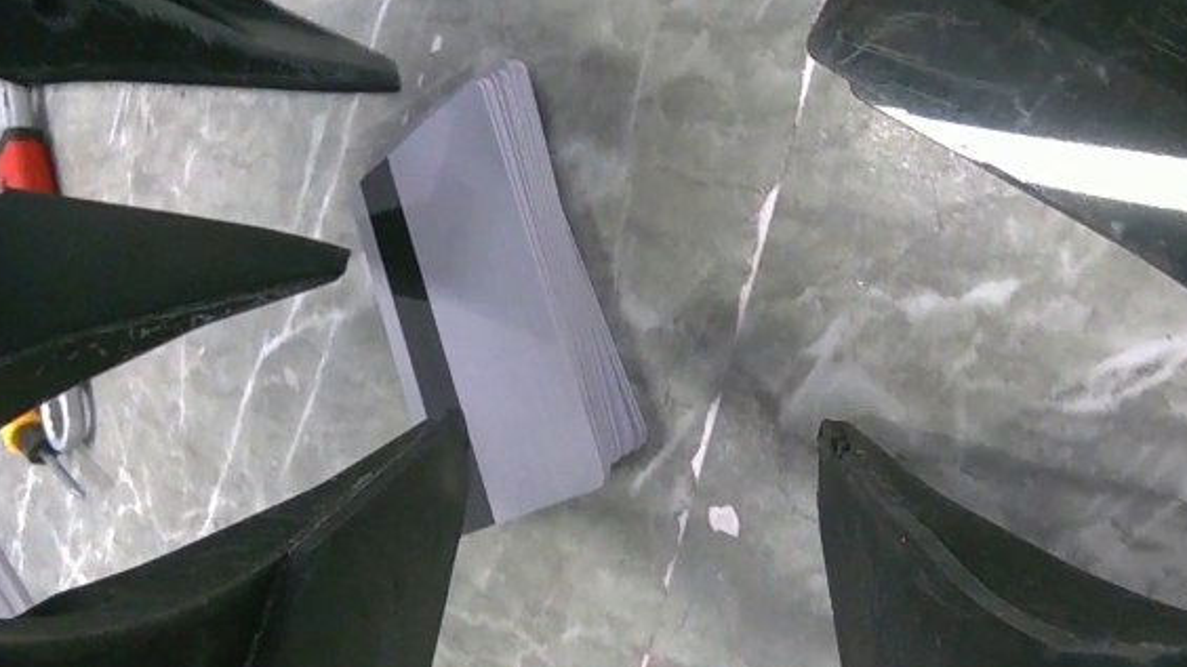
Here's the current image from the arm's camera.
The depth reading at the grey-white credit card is 0.19 m.
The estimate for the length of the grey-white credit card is 0.09 m.
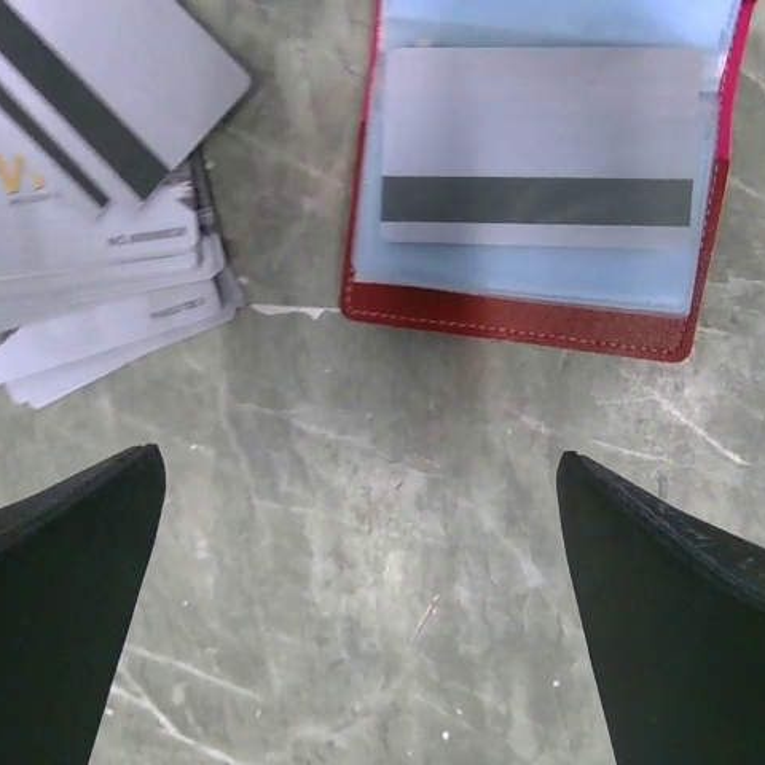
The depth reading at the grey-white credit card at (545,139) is 0.19 m.
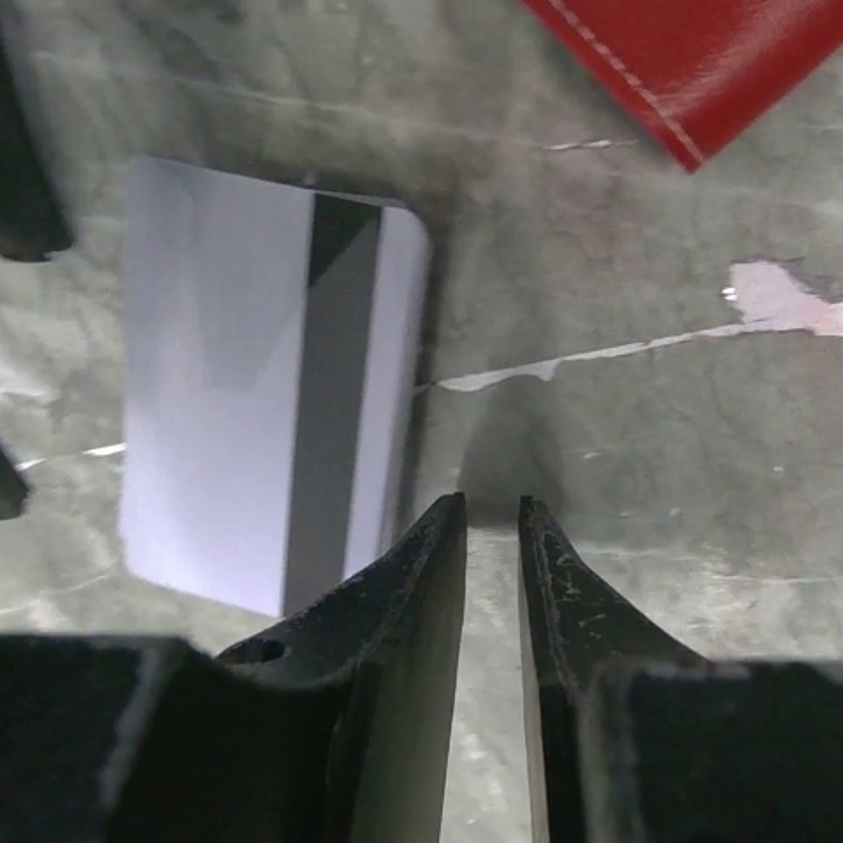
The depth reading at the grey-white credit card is 0.13 m.
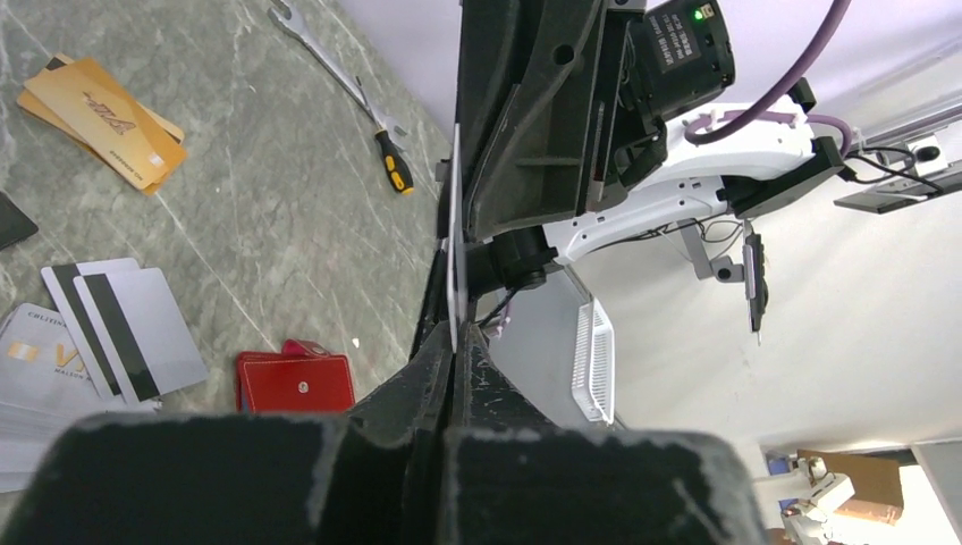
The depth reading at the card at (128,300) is 0.31 m.
